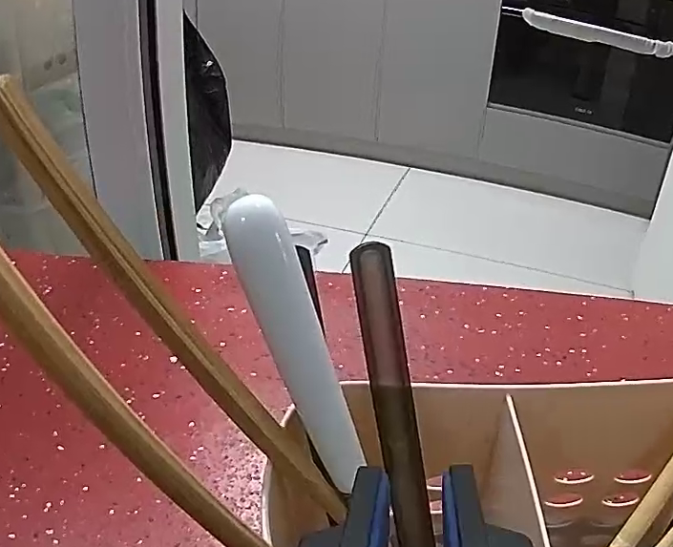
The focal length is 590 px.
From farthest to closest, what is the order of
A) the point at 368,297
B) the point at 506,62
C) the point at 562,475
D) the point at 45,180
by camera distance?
the point at 506,62 → the point at 562,475 → the point at 368,297 → the point at 45,180

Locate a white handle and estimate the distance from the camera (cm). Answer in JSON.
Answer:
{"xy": [286, 329], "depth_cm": 14.1}

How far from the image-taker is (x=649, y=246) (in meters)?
1.247

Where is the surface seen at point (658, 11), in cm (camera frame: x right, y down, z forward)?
(88.1, -77.8, 138.4)

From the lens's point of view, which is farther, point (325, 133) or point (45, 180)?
point (325, 133)

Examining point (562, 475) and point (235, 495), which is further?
point (235, 495)

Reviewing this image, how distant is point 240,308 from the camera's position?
41.3cm

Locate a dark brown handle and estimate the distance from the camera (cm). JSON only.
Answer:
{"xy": [390, 368], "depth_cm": 16.0}

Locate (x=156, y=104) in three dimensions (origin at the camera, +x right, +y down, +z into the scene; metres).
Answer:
(-0.151, -0.141, 0.460)

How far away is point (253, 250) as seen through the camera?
0.448 feet

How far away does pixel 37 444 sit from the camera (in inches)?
11.93

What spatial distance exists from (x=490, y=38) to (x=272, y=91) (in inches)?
29.75

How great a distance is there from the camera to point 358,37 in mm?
1754

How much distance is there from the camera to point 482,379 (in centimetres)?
35.3

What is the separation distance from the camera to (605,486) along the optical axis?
0.192 meters

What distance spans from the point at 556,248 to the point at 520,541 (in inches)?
62.16

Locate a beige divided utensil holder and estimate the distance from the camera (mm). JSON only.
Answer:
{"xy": [599, 403], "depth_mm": 170}

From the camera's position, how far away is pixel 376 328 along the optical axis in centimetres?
15.9

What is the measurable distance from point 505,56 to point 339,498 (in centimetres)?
169.8

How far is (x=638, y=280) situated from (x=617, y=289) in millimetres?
124
